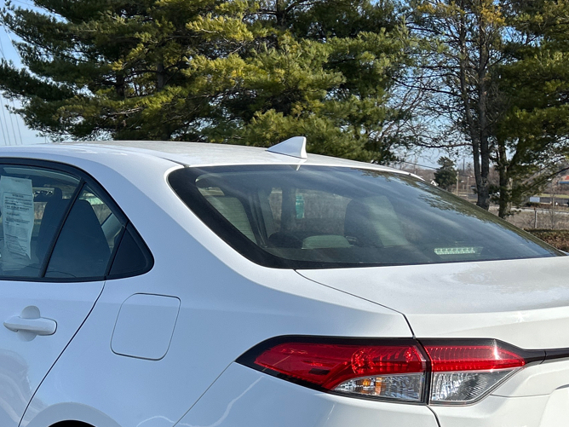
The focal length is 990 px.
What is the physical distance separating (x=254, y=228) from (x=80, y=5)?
27.7 meters

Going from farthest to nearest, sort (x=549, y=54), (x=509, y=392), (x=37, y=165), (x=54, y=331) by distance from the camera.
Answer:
(x=549, y=54), (x=37, y=165), (x=54, y=331), (x=509, y=392)

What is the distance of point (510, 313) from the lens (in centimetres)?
249

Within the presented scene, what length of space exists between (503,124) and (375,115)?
4.29 m

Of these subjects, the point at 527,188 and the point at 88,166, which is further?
the point at 527,188

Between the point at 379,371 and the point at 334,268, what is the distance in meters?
0.43

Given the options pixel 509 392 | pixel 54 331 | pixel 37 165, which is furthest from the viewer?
pixel 37 165

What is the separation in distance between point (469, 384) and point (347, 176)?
1389 mm

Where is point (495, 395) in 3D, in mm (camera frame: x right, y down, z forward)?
(516, 446, 2426)

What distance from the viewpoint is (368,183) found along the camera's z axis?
364cm

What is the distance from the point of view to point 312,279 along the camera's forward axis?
2.60m

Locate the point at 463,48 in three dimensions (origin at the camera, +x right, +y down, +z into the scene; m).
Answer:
(5.25, -4.81, 30.13)

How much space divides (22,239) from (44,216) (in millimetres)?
116

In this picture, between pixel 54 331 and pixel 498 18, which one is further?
pixel 498 18

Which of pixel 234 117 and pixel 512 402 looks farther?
pixel 234 117

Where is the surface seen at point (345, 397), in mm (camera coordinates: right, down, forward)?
(144, 436, 2326)

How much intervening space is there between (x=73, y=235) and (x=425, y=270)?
1139 mm

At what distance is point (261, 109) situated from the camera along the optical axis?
27.1 metres

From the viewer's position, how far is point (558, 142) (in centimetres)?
2918

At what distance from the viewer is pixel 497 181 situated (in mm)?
31261

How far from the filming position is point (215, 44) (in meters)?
28.4

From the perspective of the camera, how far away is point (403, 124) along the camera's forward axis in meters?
30.4

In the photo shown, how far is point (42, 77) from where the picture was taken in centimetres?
3059
